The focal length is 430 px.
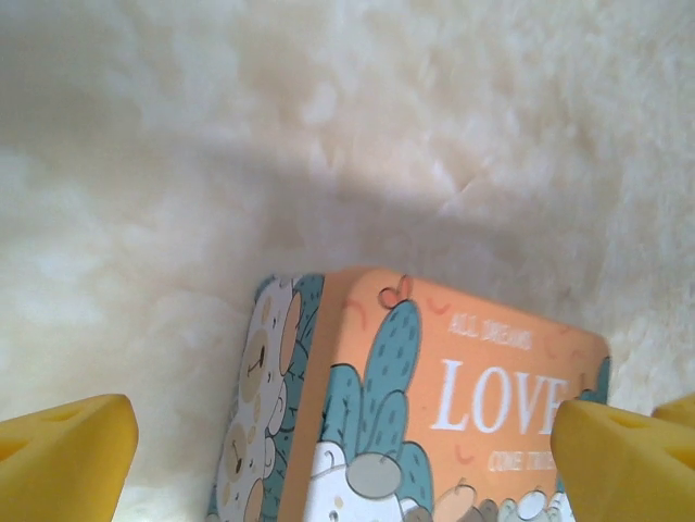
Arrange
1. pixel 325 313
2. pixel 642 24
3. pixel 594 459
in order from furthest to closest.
pixel 642 24 → pixel 325 313 → pixel 594 459

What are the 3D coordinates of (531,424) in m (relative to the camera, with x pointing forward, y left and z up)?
(0.179, -0.081, -0.068)

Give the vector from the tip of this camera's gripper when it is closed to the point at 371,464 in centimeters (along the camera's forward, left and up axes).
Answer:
(3.8, -0.9, -2.8)

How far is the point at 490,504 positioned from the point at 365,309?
0.099 meters

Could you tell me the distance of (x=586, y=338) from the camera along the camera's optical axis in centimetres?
20.7

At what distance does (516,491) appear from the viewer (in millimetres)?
172

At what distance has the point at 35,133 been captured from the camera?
0.145 metres

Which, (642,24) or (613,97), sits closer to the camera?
(613,97)

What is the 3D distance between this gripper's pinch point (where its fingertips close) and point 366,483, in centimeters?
4.9

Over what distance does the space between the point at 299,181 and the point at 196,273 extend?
0.212ft

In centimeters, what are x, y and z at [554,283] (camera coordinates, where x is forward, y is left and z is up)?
(32.3, -16.3, -1.4)

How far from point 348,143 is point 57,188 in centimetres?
13.0

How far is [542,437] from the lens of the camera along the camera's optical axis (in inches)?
7.23

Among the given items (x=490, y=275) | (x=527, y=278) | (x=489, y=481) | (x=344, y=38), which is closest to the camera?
(x=489, y=481)

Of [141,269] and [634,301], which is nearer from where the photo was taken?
[141,269]

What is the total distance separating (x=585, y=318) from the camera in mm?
348

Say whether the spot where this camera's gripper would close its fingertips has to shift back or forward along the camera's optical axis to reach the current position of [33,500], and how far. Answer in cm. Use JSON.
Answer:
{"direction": "back", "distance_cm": 2.9}

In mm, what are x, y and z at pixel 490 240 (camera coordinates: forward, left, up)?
(281, -99, 16)

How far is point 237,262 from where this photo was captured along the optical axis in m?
0.185

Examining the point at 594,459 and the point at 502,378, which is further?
the point at 502,378

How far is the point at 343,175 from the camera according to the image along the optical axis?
21.7 centimetres

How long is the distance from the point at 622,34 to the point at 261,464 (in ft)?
1.579

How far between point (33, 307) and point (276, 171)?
108 millimetres

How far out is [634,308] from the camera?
0.399m

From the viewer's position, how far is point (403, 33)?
0.242 m

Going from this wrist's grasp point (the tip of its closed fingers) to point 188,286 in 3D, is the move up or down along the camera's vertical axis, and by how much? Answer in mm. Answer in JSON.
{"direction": "up", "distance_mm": 25}

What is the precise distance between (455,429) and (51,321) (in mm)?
147
